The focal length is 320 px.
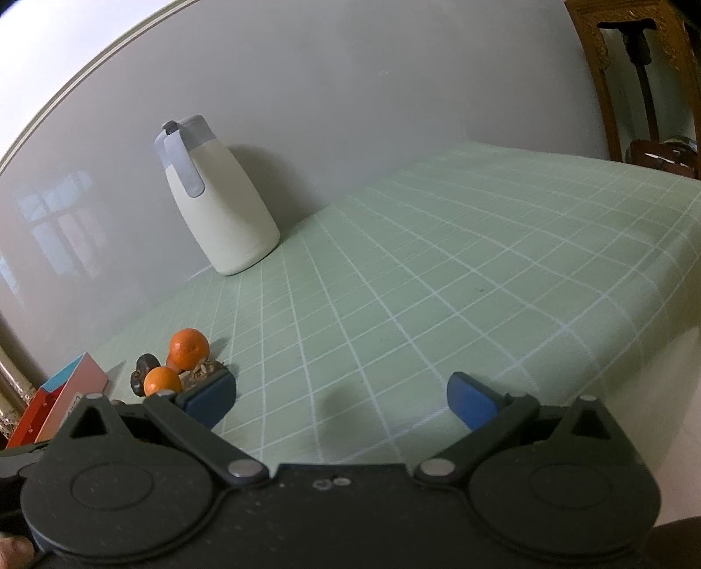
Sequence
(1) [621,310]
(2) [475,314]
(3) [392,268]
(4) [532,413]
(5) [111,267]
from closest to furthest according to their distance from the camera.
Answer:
(4) [532,413], (1) [621,310], (2) [475,314], (3) [392,268], (5) [111,267]

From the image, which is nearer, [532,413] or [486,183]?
[532,413]

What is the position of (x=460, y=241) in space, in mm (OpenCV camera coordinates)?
(109, -53, 286)

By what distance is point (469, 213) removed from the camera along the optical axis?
1.060ft

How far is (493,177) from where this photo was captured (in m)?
0.381

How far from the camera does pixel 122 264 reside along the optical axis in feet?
1.916

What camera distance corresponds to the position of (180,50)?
43.1cm

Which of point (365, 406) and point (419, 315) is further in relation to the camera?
point (419, 315)

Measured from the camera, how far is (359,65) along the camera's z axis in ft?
1.679

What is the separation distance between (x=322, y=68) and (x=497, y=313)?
22.09 inches

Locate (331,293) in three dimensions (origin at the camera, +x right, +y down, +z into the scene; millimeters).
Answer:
(-12, -4, 318)

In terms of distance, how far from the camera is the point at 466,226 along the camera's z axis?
305 mm

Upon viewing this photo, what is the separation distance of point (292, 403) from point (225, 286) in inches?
13.12

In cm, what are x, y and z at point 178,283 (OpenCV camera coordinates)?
(-34.9, -3.2, 62.9)

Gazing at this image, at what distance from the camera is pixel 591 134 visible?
0.643 m

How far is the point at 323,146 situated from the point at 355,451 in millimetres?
556

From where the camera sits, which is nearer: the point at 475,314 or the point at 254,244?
the point at 475,314

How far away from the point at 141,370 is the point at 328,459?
268 mm

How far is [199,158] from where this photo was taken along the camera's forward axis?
41.8 cm

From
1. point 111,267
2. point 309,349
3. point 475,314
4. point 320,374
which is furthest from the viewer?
point 111,267

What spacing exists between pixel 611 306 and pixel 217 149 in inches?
20.43

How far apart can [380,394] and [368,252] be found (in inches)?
7.99

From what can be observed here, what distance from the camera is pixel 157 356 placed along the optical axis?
0.393 m
